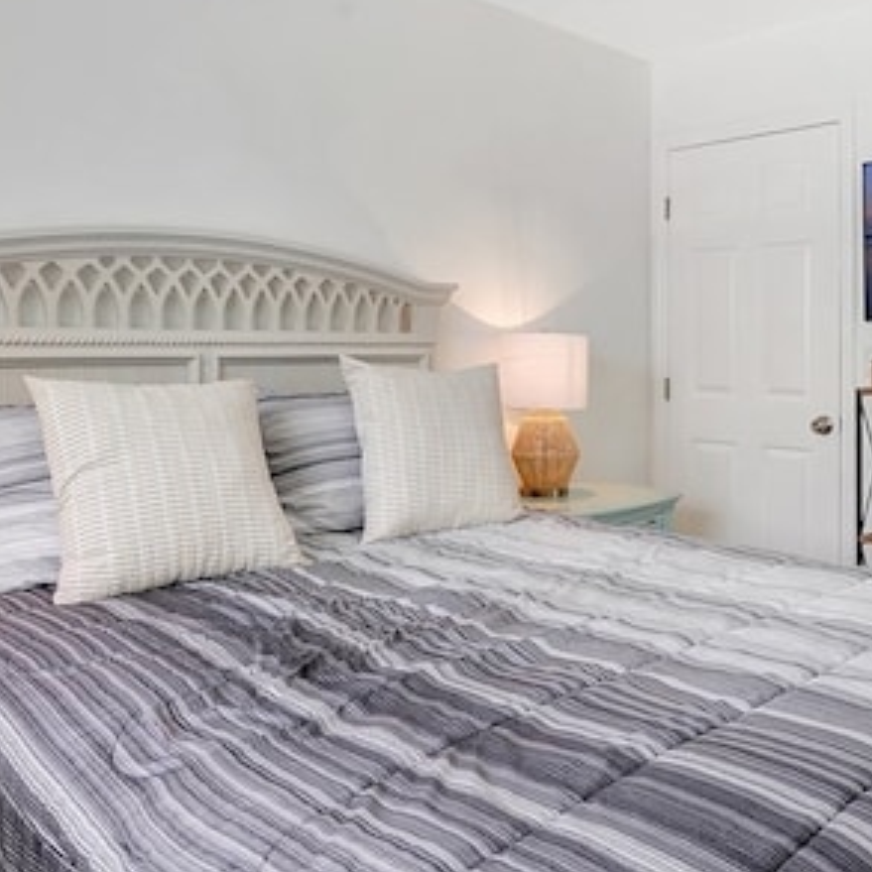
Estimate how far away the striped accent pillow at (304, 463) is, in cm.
248.2
